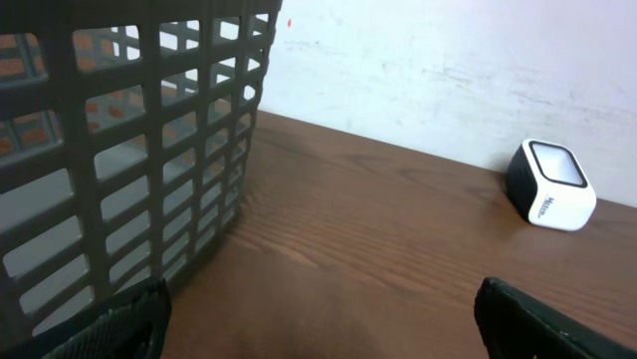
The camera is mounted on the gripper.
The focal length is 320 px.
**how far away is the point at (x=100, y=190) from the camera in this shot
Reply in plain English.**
Measured from the camera, the point at (x=100, y=190) is 0.134 meters away.

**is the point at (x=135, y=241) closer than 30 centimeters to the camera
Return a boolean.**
True

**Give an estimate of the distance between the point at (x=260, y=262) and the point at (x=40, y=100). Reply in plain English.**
The actual distance between the point at (x=260, y=262) and the point at (x=40, y=100) is close to 0.242 meters.

